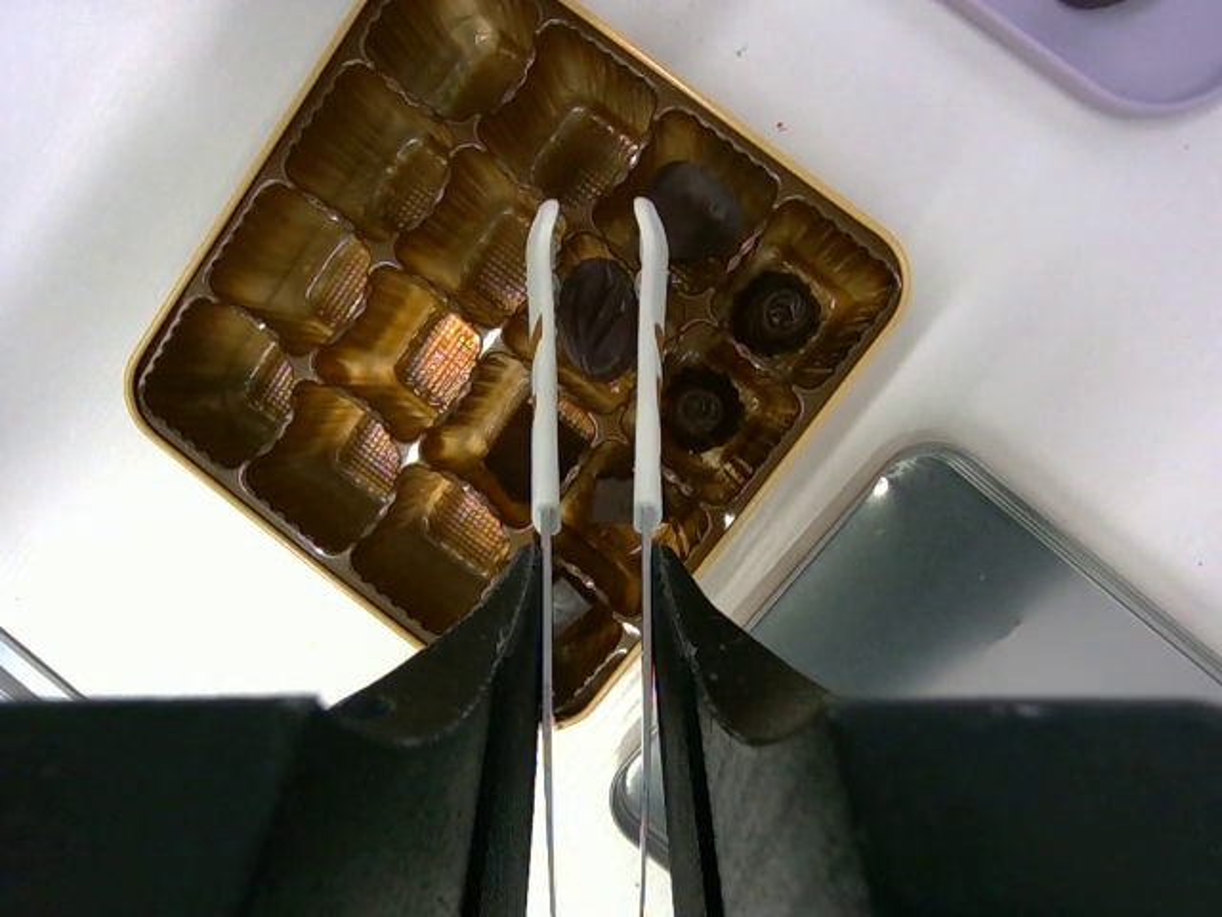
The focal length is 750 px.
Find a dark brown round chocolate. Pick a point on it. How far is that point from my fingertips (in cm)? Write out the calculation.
Where the fingertips would meet: pixel (598, 564), depth ≈ 14.9 cm
Dark brown round chocolate: pixel (701, 214), depth ≈ 23.3 cm
Forward = object depth − fingertip depth = 23.3 − 14.9 = 8.4 cm
Right of the fingertips ≈ 3.1 cm
Down from the fingertips ≈ -9.7 cm
Total distance = √(forward² + right² + down²) = √(8.4² + 3.1² + (-9.7)²) = 13.2 cm
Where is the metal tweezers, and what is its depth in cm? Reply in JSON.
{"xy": [541, 243], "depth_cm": 18.9}
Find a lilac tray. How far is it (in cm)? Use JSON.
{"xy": [1138, 56], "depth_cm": 24.3}
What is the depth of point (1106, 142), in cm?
24.8
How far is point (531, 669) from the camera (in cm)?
8.8
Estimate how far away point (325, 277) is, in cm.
25.2
